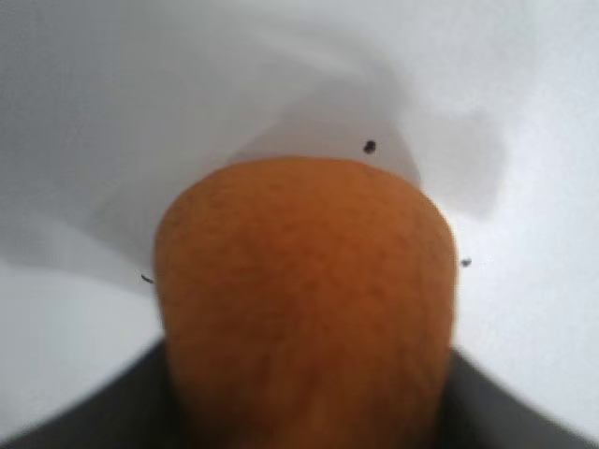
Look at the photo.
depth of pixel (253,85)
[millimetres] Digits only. 119
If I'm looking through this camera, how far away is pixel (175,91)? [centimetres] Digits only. 12.0
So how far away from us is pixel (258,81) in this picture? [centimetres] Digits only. 11.8
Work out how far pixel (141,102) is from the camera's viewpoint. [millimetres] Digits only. 121
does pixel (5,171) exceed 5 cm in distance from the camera Yes
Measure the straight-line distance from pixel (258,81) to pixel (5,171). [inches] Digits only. 2.9
